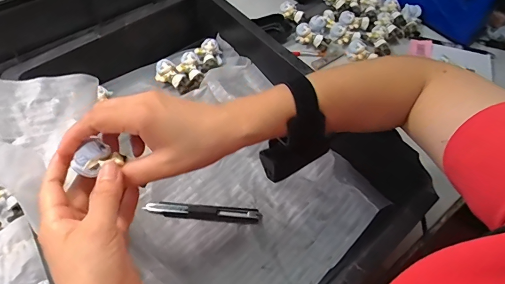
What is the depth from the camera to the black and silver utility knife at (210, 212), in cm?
45.0
